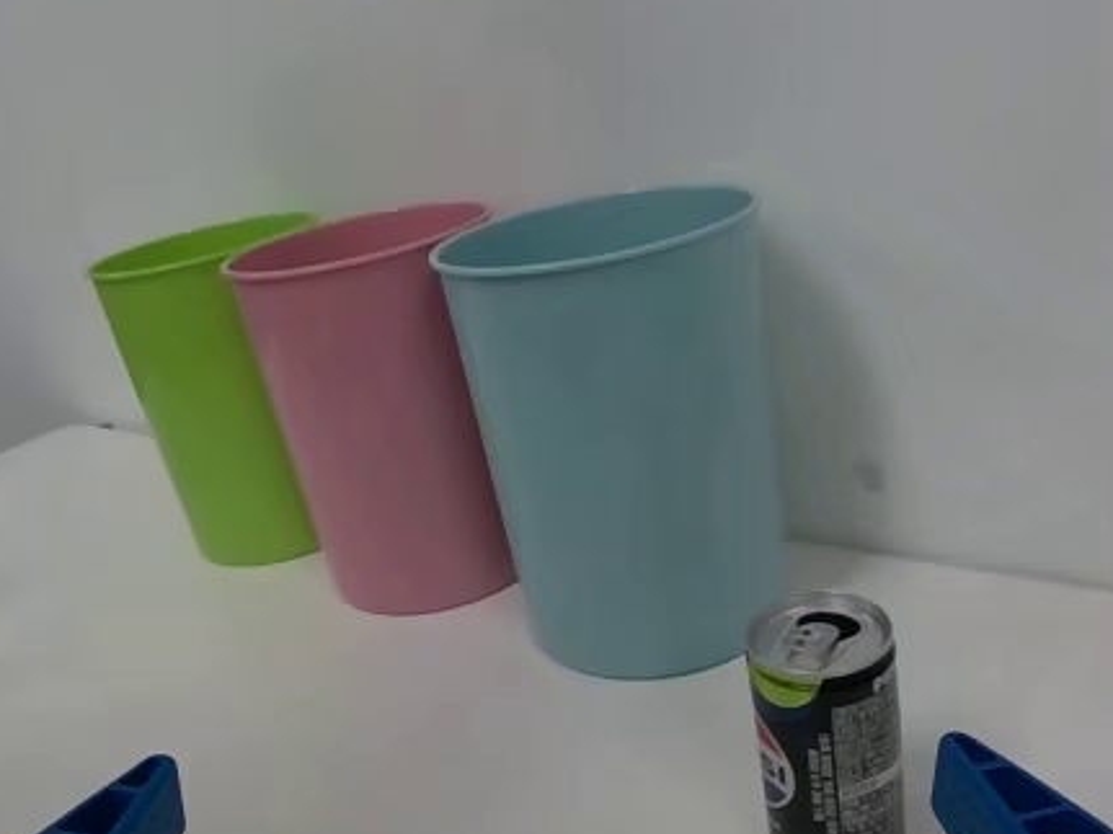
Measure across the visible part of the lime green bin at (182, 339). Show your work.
True size ≈ 24.7 cm
Edges: (202, 228), (202, 551)
Size in pixels = 551 - 228 = 323 px
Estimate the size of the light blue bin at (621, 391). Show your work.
True size ≈ 26.3 cm
Edges: (589, 198), (649, 675)
Size in pixels = √((649 - 589)² + (675 - 198)²) = 481 px
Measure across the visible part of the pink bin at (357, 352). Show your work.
True size ≈ 26.7 cm
Edges: (352, 217), (426, 610)
Size in pixels = √((426 - 352)² + (610 - 217)²) = 400 px
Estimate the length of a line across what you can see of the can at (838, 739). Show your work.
True size ≈ 4.9 cm
Edges: (761, 745), (900, 736)
Size in pixels = √((900 - 761)² + (745 - 736)²) = 139 px
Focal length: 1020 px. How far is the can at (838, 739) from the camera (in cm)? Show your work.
Depth = focal length × true size / size in pixels = 1020 × 4.9 / 139 = 36.0 cm
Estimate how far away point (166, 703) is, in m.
0.587
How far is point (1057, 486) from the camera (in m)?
0.515
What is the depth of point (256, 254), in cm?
63.9
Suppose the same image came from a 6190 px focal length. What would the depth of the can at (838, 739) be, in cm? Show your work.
Depth = focal length × true size / size in pixels = 6190 × 4.9 / 139 = 218.2 cm
